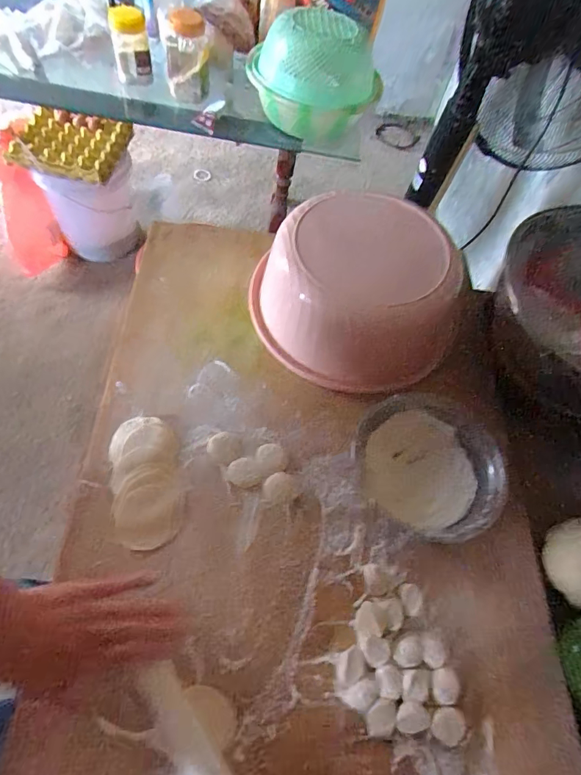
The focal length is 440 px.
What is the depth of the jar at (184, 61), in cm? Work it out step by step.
Edge pixels: (185, 7), (187, 104)
True span ~ 25.0 cm
Span in pixels = sqrt((187 - 185)**2 + (104 - 7)**2) = 97 px
Depth = focal length * true span / span in pixels = 440 * 25.0 / 97 = 113.4 cm
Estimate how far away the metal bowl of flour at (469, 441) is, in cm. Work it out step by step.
Edge pixels: (382, 401), (489, 527)
True span ~ 21.2 cm
Span in pixels = sqrt((489 - 382)**2 + (527 - 401)**2) = 165 px
Depth = focal length * true span / span in pixels = 440 * 21.2 / 165 = 56.5 cm
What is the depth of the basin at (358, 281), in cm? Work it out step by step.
Edge pixels: (248, 290), (468, 290)
True span ~ 32.0 cm
Span in pixels = 468 - 248 = 220 px
Depth = focal length * true span / span in pixels = 440 * 32.0 / 220 = 64.0 cm
